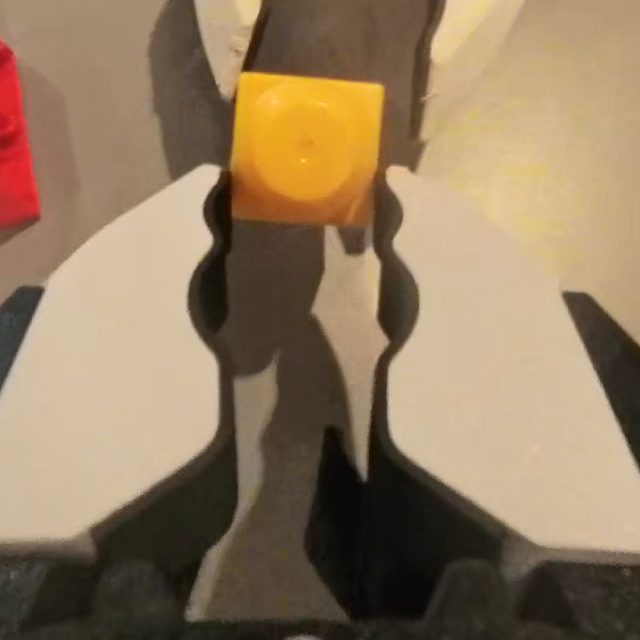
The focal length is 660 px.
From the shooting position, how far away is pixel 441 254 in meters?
0.102

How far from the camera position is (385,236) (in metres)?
0.112

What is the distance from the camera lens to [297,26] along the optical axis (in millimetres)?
222

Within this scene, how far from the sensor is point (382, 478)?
78 mm

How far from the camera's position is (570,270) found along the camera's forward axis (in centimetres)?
21.0

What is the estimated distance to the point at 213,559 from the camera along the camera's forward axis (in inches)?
7.80

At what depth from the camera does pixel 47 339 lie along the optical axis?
8.5 centimetres

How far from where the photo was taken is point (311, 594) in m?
0.197

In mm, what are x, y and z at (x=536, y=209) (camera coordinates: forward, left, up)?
(212, -70, 37)

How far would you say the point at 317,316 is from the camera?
0.681 ft
